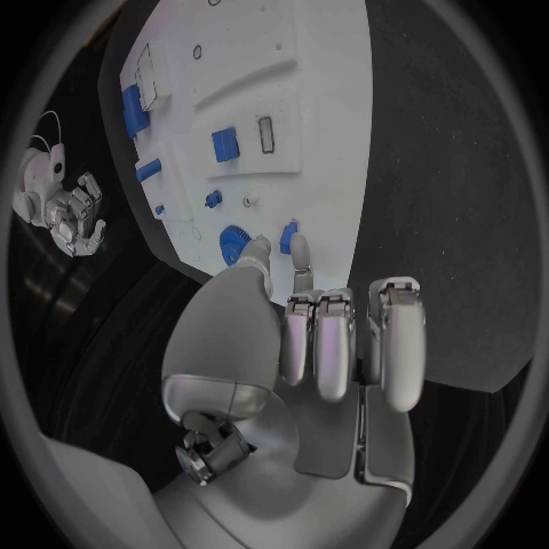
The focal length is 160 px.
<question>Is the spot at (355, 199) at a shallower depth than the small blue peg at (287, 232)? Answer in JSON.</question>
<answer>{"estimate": true}</answer>
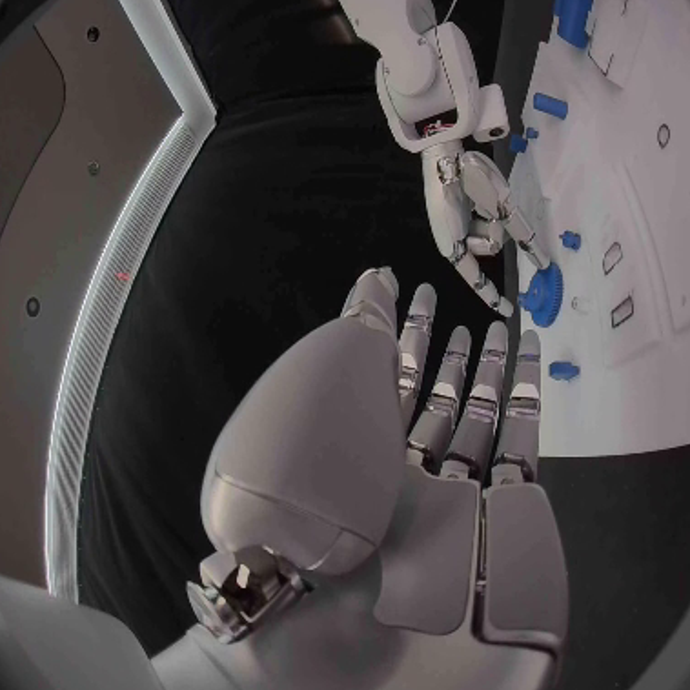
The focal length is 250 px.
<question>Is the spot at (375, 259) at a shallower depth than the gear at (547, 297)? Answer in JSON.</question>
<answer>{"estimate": false}</answer>
